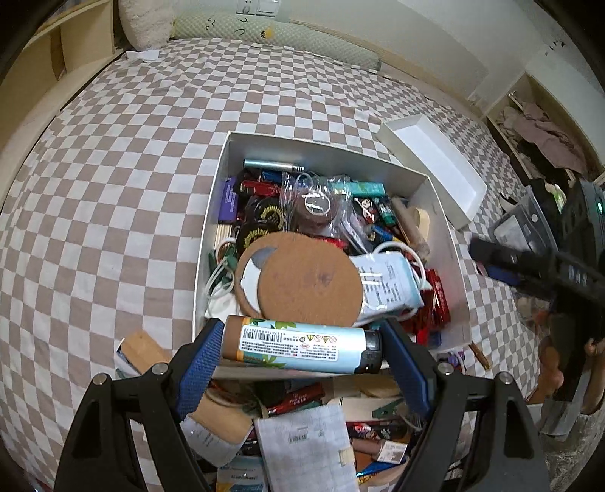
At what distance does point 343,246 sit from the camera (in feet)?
0.90

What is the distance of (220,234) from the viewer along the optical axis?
0.27 m

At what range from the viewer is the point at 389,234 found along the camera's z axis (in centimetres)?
28.8

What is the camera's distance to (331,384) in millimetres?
272

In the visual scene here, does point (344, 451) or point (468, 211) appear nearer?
point (344, 451)

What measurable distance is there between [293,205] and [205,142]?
0.26m

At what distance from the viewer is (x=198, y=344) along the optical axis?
0.289ft

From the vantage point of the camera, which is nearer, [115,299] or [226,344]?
[226,344]

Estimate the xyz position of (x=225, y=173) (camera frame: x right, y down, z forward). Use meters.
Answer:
(-0.097, -0.110, 0.274)

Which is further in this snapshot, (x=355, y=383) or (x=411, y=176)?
(x=411, y=176)

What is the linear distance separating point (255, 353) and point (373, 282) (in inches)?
6.25

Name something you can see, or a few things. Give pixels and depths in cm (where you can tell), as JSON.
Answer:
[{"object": "crinkled clear plastic bag", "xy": [321, 204]}, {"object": "pale-blue spray can", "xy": [299, 349], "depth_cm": 10.2}, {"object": "white box", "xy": [408, 178], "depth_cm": 32.6}, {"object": "checked bedspread", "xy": [114, 189], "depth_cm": 27.2}, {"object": "paper receipt", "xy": [306, 447], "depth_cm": 20.0}, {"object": "round cork coaster", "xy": [308, 280], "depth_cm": 20.8}]

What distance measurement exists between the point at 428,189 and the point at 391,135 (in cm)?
23.5

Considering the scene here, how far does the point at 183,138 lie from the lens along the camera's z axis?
0.35 m

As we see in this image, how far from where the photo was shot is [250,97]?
433 millimetres

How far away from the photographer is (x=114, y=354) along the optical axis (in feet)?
0.64

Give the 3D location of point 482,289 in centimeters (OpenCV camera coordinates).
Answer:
(43.0, 7.2, 42.2)

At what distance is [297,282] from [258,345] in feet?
0.35
